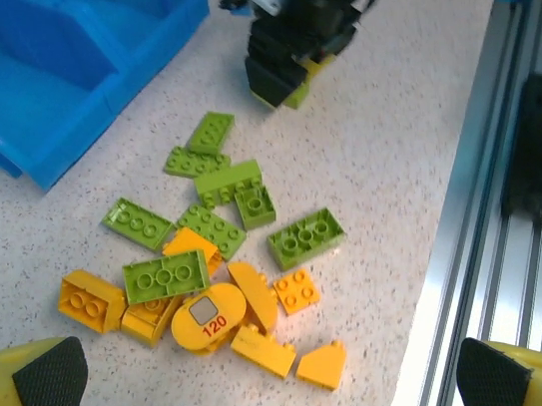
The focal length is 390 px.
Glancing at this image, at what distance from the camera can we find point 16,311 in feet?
1.116

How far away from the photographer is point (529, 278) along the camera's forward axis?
1.138 feet

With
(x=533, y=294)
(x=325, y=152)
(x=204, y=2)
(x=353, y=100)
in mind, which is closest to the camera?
(x=533, y=294)

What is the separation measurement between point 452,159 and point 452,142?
2.3 centimetres

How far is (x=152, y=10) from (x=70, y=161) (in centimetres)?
26.4

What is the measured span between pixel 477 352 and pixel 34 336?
14.21 inches

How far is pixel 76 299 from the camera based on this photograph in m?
0.305

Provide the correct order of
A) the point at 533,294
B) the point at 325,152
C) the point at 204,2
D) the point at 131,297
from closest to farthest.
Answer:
1. the point at 131,297
2. the point at 533,294
3. the point at 325,152
4. the point at 204,2

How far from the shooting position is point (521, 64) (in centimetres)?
48.1

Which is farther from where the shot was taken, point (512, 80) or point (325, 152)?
point (512, 80)

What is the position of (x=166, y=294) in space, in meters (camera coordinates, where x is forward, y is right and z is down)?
(0.306, -0.084, 0.073)

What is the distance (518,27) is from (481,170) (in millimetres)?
258

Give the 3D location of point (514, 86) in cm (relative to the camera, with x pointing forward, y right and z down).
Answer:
(46.4, 28.8, -13.8)

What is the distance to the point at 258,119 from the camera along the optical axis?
0.447 m

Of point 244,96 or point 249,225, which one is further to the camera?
point 244,96

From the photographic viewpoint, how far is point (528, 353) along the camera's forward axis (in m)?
0.079

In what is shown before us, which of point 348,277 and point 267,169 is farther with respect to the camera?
point 267,169

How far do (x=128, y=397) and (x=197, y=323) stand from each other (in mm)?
84

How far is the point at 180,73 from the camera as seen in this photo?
0.488 meters

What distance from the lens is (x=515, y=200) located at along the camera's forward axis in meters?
0.375

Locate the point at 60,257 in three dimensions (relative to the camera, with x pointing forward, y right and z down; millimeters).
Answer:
(366, -202, 53)

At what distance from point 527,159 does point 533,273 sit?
0.121 metres

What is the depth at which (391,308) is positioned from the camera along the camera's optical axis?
1.098ft
